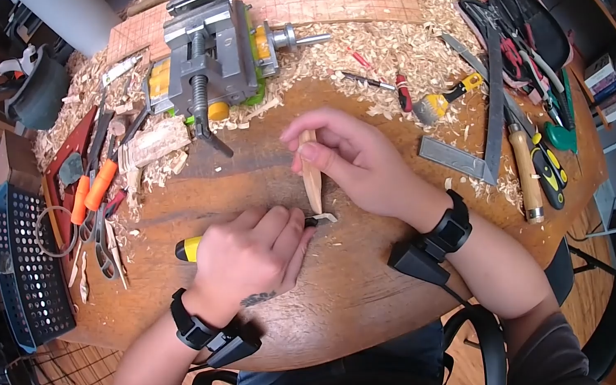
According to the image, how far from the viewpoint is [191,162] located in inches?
11.87

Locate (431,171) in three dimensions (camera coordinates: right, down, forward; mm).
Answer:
(153, -25, 288)

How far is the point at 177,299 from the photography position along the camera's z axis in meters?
0.229

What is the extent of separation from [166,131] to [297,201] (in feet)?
0.638

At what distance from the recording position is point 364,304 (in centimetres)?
26.8

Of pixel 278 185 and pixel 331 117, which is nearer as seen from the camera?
pixel 331 117

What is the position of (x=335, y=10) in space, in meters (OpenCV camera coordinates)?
(0.039, -0.266, 0.300)

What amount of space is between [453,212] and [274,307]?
8.63 inches

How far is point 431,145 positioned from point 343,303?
21.7 cm

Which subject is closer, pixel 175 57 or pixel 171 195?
pixel 175 57

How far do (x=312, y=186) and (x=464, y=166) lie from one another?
0.645 feet

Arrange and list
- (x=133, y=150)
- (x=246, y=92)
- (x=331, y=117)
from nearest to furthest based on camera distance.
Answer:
(x=331, y=117) → (x=246, y=92) → (x=133, y=150)

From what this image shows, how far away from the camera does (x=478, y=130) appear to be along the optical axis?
0.290 metres

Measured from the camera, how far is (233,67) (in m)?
0.205

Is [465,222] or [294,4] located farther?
[294,4]

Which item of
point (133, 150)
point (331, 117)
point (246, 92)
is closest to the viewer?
point (331, 117)

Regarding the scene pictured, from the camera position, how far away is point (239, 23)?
238mm

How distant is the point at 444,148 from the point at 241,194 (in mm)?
256

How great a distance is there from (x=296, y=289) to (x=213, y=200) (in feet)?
0.473

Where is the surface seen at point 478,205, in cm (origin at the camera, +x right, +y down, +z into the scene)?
(22.1, 1.7, 27.6)

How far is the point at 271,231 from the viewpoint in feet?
0.719

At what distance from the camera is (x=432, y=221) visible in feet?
0.717

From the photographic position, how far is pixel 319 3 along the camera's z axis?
11.80 inches
